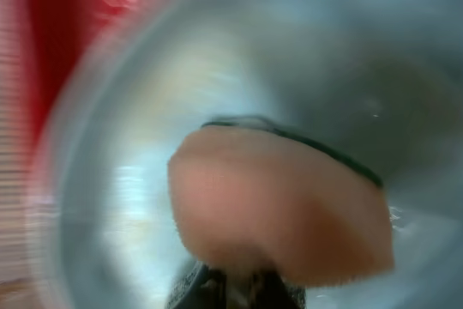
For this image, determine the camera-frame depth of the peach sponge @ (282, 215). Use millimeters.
80 millimeters
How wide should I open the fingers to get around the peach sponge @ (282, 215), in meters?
0.037 meters
